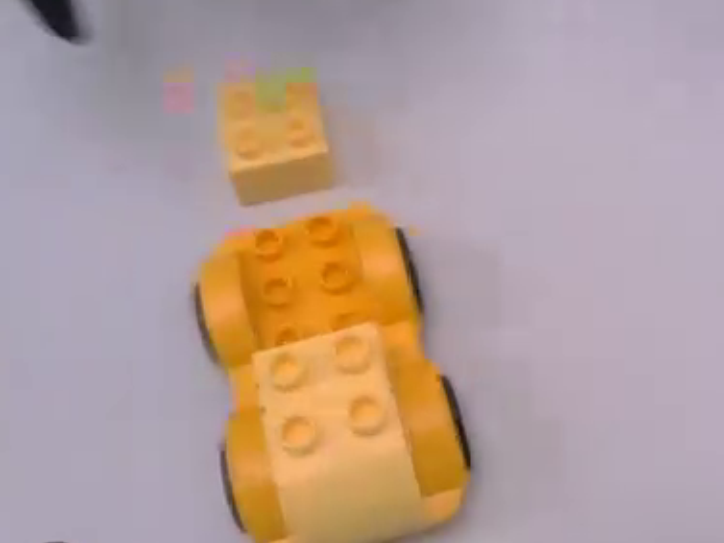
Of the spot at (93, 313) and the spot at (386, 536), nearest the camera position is the spot at (386, 536).
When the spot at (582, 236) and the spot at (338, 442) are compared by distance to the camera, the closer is the spot at (338, 442).
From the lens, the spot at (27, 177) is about 27.1 cm away.
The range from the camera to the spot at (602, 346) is 21.6 cm.
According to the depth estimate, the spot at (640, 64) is 26.3 cm from the camera.
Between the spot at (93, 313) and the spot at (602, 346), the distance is 15.6 cm.
